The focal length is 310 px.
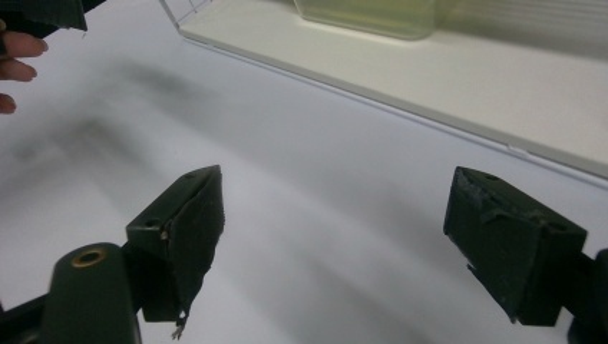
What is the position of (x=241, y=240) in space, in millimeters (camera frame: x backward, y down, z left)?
(-188, 41, 37)

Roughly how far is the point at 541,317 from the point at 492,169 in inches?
4.97

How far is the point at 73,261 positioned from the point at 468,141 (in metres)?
0.200

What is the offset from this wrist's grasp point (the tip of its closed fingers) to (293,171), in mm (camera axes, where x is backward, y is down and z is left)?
(-96, -7, 16)

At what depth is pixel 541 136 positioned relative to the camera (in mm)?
166

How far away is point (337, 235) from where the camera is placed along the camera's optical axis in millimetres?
176

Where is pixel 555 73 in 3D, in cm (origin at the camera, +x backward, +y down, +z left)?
(-18.8, -5.9, -15.3)

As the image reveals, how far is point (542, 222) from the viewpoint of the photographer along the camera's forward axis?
0.065 meters

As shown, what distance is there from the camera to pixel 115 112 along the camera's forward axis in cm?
29.3

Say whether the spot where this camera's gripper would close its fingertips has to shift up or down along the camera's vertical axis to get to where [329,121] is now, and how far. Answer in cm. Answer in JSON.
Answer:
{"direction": "up", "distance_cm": 4.3}

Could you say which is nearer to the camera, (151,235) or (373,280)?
(151,235)

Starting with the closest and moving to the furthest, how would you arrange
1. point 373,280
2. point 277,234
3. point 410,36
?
point 373,280 < point 277,234 < point 410,36

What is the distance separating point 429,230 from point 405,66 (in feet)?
0.392

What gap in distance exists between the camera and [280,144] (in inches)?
8.87

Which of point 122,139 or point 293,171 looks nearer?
point 293,171

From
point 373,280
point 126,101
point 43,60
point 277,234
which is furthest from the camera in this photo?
point 43,60

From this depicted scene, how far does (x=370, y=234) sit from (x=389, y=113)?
3.59 inches

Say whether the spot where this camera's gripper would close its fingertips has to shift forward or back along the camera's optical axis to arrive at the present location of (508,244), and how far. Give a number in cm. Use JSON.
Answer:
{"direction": "back", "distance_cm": 4.0}

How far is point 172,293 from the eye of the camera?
0.066m

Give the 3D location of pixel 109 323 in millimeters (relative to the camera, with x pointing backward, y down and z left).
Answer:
(-48, 24, 30)

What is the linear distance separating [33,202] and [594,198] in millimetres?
373

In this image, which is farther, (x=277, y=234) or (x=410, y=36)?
(x=410, y=36)

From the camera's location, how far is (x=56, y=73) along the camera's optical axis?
36.5cm

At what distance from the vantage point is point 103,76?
0.337 m

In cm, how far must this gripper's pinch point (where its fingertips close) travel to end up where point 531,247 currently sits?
6.2

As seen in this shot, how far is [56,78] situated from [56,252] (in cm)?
25.0

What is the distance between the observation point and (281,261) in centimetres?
17.4
